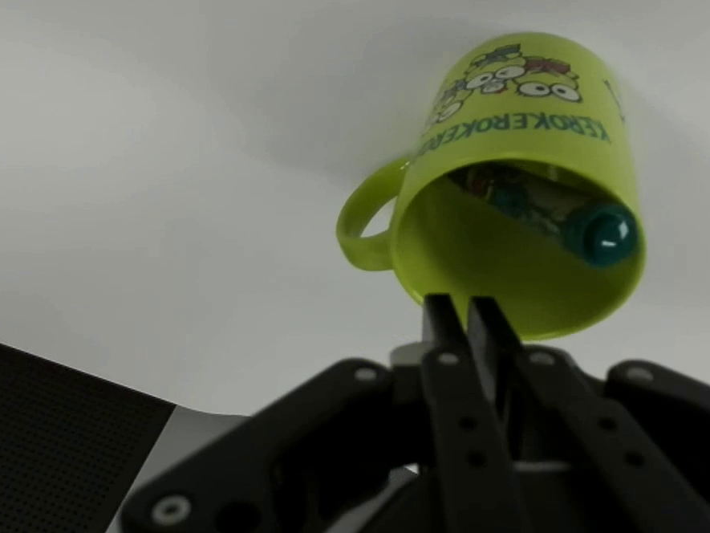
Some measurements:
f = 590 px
Guess how far the dark perforated panel at (x=16, y=439) is from the lens. (in centimeters) 79.2 cm
Need the farther of the spot at pixel (x=474, y=323) and the spot at pixel (x=48, y=313) from the camera. The spot at pixel (x=48, y=313)
How much more remote from the camera is the spot at pixel (x=667, y=75) than the spot at pixel (x=690, y=494)? (in centimeters) 15.8 cm
Which is further into the scene, the spot at pixel (x=47, y=404) or the spot at pixel (x=200, y=301)? The spot at pixel (x=47, y=404)
In this picture, how far from the camera is the spot at pixel (x=563, y=390)? (in centimeters) 11.4 cm
What is the Euclidean distance between the dark perforated panel at (x=16, y=439) and the spot at pixel (x=690, y=494)? (in centimeters) 89.4 cm
